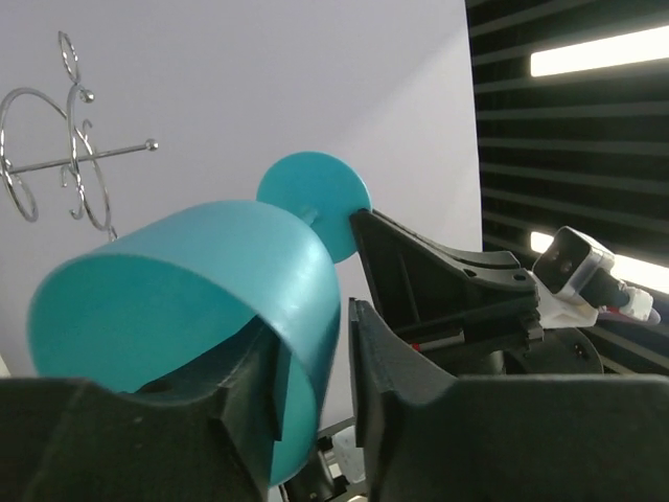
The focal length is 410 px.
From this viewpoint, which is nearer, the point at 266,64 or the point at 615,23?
the point at 266,64

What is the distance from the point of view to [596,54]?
5.628 feet

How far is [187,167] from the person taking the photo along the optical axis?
0.696 metres

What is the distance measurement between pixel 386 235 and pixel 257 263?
15.4cm

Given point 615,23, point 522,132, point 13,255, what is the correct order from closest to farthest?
1. point 13,255
2. point 615,23
3. point 522,132

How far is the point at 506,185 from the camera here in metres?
2.449

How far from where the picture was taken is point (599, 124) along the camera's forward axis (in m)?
1.815

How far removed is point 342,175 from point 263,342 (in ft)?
0.536

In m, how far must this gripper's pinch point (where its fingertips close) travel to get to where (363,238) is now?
0.111

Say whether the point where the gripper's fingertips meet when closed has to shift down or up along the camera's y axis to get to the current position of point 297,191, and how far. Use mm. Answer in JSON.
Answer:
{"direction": "up", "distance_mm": 58}

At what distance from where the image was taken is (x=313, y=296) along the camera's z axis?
0.122 m

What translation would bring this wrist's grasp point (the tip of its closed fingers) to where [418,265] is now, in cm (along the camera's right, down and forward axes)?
(5.7, -1.3, 10.8)

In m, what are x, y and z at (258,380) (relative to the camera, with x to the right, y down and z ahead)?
(-0.017, 0.026, 0.087)

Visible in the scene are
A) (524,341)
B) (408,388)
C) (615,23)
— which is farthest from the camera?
(615,23)

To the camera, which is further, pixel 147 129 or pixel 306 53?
pixel 306 53

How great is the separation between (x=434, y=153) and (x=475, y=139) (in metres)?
0.105

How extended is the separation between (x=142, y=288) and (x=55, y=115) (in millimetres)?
632

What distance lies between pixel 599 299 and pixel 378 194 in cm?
59.6

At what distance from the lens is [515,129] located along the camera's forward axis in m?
2.250

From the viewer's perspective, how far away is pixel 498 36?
7.263 feet

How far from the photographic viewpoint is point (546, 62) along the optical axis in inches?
76.16

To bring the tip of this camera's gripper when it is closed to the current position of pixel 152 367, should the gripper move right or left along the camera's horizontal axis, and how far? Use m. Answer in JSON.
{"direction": "left", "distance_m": 0.059}

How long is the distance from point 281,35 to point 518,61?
6.058ft

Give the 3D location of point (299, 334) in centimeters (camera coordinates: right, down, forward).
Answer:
(-1.0, 2.0, 10.7)

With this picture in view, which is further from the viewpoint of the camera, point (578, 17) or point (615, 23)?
point (578, 17)

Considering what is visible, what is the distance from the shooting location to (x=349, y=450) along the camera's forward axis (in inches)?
20.36

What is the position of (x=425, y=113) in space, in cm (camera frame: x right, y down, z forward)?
(17.8, -28.8, 82.6)
